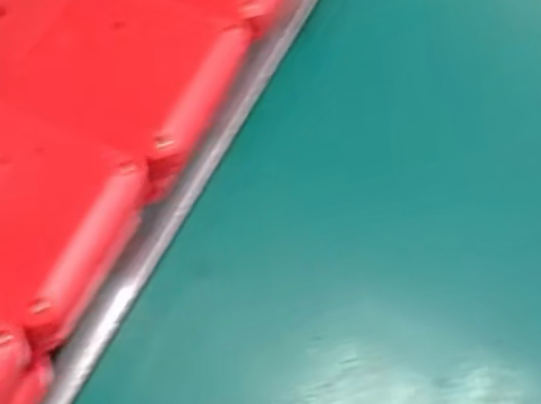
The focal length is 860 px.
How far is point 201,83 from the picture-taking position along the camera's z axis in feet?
0.89

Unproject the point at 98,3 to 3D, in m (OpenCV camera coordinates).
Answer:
(-0.058, -0.067, 0.285)

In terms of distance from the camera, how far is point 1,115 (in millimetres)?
259

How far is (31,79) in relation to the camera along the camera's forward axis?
26.7cm

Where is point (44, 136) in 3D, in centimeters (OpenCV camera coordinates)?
(-6.9, -2.0, 25.7)

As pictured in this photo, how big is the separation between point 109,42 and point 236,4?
0.04m

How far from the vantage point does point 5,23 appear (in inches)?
10.94

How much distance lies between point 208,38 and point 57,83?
0.05 meters

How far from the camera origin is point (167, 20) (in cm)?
28.4

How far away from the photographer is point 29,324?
223 millimetres

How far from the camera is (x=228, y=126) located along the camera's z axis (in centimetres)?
32.8

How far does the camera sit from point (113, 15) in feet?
0.93

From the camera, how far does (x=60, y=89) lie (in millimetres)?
266

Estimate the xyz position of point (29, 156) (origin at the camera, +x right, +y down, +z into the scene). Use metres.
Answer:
(-0.072, -0.014, 0.252)
